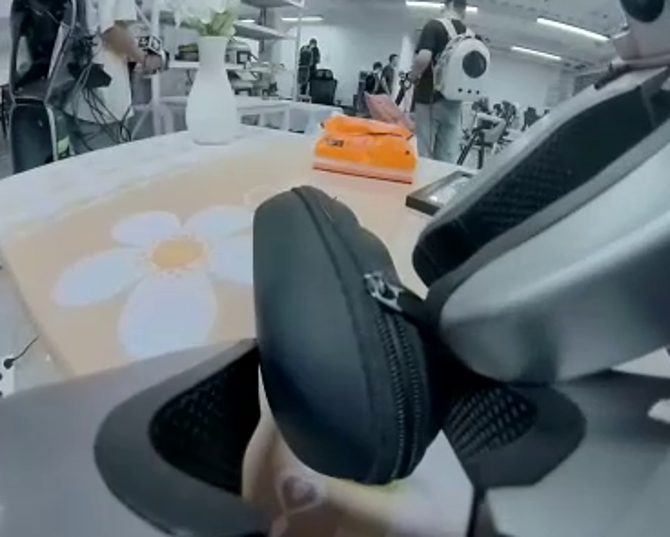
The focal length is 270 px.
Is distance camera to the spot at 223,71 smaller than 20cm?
no
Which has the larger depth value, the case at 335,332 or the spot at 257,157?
the spot at 257,157
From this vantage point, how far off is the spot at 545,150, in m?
The spot at 545,150 sits about 0.068m away.
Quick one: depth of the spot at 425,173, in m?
Around 0.443m.
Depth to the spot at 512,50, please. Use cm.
It's 325.4cm away.
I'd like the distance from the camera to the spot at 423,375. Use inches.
3.4in from the camera.
